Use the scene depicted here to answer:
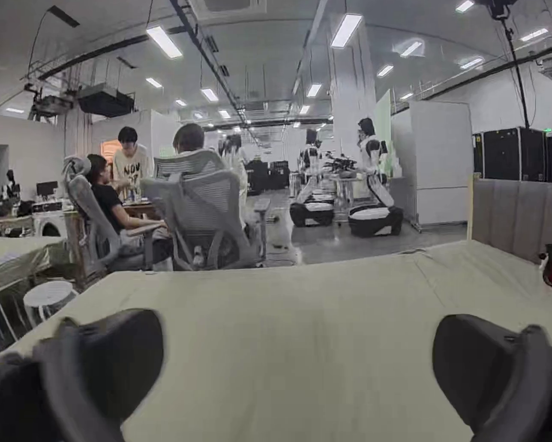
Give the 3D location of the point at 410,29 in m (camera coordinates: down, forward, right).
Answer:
(-5.491, 4.829, 3.800)

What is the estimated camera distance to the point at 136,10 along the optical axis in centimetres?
296.9

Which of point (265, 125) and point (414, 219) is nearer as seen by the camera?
point (414, 219)

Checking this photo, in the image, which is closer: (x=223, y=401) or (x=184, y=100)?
(x=223, y=401)

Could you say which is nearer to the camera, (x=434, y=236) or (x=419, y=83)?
(x=434, y=236)

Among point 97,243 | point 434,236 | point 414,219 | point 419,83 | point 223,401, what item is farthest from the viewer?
point 419,83

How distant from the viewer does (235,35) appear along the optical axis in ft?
18.072

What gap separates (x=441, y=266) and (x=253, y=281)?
798 mm

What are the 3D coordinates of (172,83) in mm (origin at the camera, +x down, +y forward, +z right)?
(-4379, 6701, -3477)

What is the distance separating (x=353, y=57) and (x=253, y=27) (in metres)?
2.858

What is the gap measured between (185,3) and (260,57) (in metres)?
4.457

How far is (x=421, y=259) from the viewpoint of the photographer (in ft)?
3.256

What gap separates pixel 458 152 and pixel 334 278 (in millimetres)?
3044

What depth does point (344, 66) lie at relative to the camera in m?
5.228

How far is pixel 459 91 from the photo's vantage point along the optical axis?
5.616 m

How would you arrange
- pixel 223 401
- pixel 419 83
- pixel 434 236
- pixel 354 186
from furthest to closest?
1. pixel 419 83
2. pixel 354 186
3. pixel 434 236
4. pixel 223 401

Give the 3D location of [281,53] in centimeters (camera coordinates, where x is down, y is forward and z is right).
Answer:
(-518.6, 641.2, 8.0)

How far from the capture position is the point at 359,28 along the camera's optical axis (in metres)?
4.831

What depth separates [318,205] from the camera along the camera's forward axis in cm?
383.2

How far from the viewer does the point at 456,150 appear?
8.636ft

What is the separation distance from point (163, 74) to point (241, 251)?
25.498 ft

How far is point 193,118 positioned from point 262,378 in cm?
844.8

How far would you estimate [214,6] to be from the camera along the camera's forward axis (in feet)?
7.669
